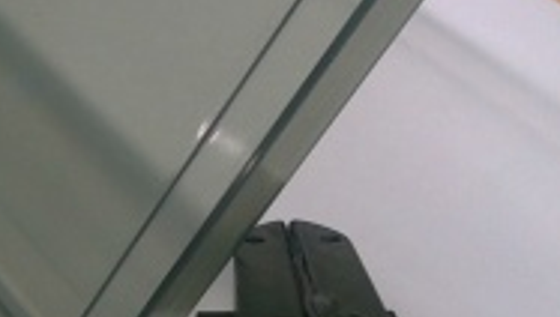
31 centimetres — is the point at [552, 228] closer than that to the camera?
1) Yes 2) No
1
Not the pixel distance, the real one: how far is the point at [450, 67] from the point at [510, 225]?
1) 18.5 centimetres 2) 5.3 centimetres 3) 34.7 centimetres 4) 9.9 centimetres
2
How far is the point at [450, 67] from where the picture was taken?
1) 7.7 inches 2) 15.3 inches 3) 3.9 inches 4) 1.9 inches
1
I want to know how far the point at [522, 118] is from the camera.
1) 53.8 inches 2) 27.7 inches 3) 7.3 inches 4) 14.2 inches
3
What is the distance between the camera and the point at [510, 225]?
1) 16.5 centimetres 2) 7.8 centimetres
1
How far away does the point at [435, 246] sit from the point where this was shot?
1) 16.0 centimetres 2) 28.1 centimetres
1
